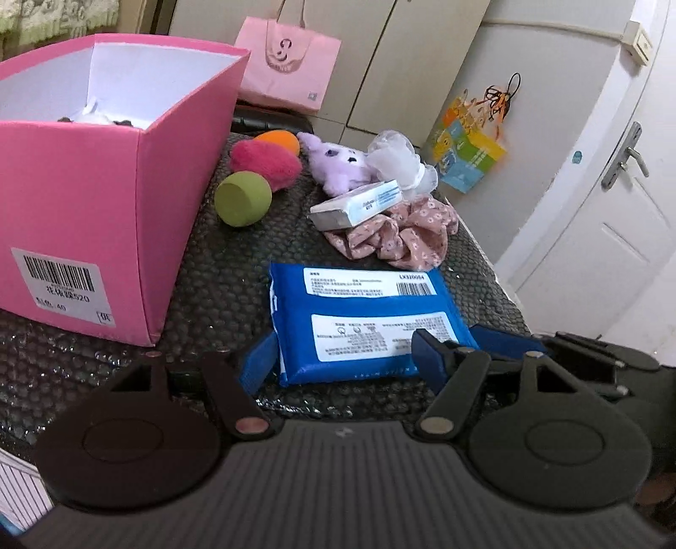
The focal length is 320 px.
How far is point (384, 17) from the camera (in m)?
0.819
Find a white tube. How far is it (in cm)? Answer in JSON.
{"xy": [359, 203], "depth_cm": 23.8}
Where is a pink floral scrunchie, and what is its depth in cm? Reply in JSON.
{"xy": [401, 236], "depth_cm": 24.8}
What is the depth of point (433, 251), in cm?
24.6
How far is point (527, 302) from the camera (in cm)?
88.3
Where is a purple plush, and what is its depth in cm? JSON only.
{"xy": [338, 166], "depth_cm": 29.8}
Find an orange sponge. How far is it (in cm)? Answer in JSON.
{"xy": [280, 142], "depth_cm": 29.1}
